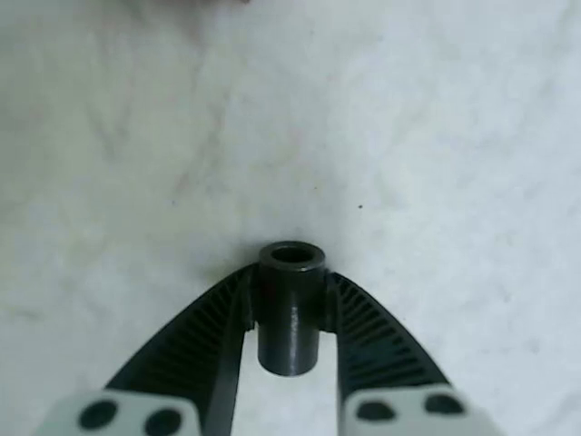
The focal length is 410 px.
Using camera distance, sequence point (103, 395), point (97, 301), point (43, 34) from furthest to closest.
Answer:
point (97, 301) → point (43, 34) → point (103, 395)

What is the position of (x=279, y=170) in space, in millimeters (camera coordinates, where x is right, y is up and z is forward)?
(-6, 13, 111)

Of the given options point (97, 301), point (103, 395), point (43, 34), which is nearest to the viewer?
point (103, 395)

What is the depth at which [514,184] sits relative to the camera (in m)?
0.113

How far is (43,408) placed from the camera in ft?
0.441

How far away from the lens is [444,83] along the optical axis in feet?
0.342

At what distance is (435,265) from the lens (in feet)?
0.396

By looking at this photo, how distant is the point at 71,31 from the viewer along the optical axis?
0.324 feet

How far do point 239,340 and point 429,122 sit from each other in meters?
0.075

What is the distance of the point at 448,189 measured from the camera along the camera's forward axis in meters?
0.113

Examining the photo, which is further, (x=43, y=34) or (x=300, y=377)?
(x=300, y=377)

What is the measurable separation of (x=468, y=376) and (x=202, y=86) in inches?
4.72

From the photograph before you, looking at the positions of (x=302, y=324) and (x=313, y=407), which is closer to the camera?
(x=302, y=324)

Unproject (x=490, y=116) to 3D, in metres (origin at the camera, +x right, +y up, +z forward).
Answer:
(0.050, 0.026, 0.107)

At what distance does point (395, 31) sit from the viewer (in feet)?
0.328

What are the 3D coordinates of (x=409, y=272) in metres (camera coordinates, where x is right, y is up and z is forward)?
(0.032, -0.016, 0.121)

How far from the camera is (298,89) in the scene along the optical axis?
10.4cm

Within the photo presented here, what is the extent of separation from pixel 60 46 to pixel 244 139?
0.049 meters

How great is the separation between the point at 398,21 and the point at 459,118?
0.029 metres

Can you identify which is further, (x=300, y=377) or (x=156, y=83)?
(x=300, y=377)

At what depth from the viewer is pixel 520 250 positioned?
0.120 m

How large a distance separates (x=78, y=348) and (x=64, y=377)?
1.3 cm

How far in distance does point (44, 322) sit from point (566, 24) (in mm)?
166
